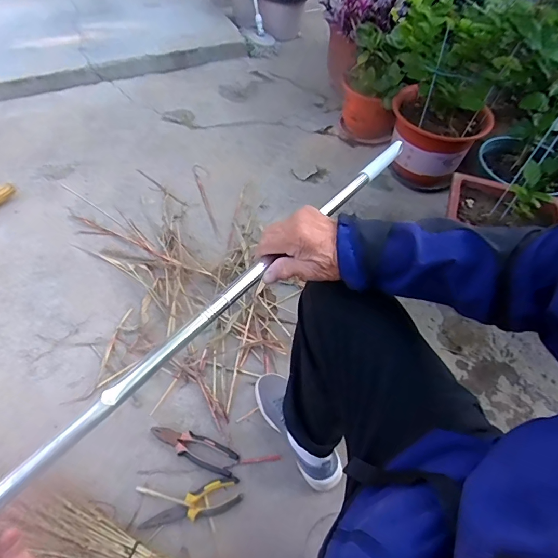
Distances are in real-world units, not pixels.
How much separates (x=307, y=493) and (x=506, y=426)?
513 mm

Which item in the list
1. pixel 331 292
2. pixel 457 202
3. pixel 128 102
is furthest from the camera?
pixel 128 102

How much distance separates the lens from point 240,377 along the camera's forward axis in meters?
0.959

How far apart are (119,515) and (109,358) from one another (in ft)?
1.121

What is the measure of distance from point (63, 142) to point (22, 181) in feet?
0.703

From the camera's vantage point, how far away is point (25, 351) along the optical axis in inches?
38.47

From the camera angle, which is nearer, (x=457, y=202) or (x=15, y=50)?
(x=457, y=202)

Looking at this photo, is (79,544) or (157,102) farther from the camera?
(157,102)

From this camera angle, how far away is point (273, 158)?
1545 mm

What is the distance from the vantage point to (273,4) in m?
2.417

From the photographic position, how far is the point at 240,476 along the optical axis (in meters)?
0.836

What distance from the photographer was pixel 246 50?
2101 mm

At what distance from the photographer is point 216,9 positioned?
2399 millimetres

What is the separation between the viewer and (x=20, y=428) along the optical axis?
875 millimetres

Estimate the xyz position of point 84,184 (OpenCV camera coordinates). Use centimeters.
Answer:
(-65.0, -31.6, 134.8)

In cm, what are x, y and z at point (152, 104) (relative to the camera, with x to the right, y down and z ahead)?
(-55.1, -75.9, 175.0)

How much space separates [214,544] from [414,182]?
1284 millimetres

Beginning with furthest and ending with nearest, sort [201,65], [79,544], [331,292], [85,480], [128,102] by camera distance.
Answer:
[201,65] → [128,102] → [85,480] → [79,544] → [331,292]

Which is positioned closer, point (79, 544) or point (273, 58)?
point (79, 544)

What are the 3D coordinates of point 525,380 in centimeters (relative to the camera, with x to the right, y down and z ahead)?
(64.1, 26.3, 104.7)

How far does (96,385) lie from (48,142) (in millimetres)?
1034

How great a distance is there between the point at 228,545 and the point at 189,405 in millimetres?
288

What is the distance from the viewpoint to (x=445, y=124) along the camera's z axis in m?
1.375
